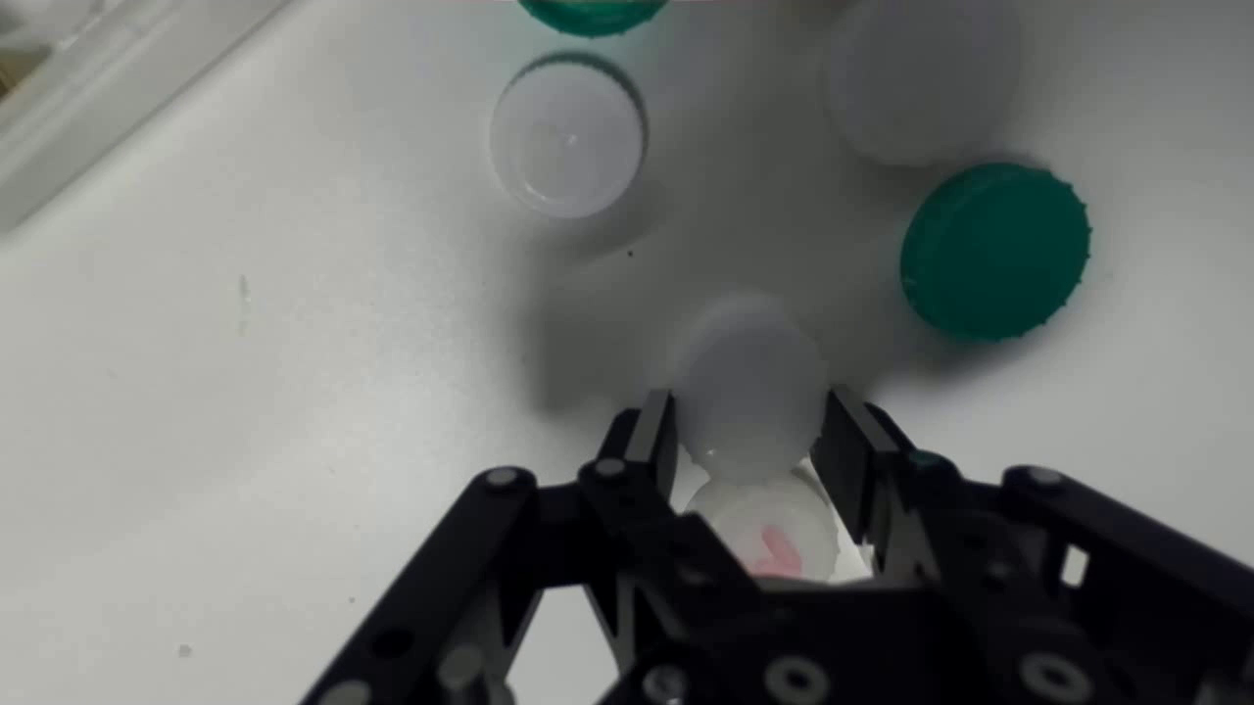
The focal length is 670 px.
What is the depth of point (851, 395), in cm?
15.9
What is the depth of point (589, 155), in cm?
13.9
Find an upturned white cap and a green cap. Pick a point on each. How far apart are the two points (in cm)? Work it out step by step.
Upturned white cap: pixel (568, 142), depth ~ 13.8 cm
Green cap: pixel (998, 254), depth ~ 15.0 cm
Gap across the image ~ 9.8 cm
Depth gap = 15.0 - 13.8 = 1.2 cm
Distance = sqrt(gap across the image**2 + depth gap**2) = sqrt(9.8**2 + 1.2**2) = 9.9 cm
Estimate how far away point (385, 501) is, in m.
0.165
